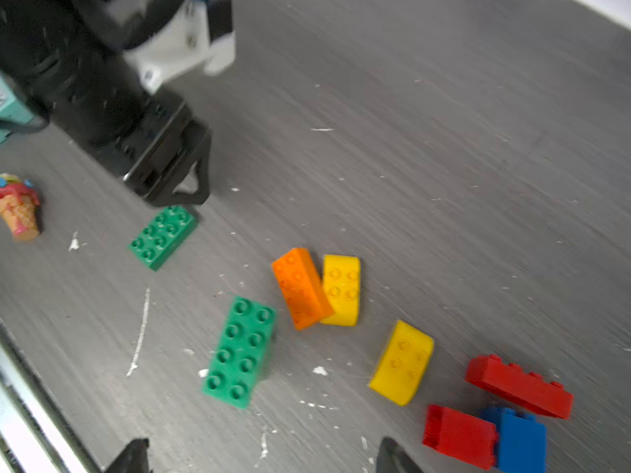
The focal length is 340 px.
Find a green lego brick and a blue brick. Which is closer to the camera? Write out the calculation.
Green lego brick: pixel (236, 362), depth ≈ 22.4 cm
Blue brick: pixel (523, 433), depth ≈ 25.4 cm
Compare the depths: 22.4 < 25.4
Answer: green lego brick
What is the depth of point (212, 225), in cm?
35.7
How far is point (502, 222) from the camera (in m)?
0.34
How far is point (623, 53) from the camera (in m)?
0.38
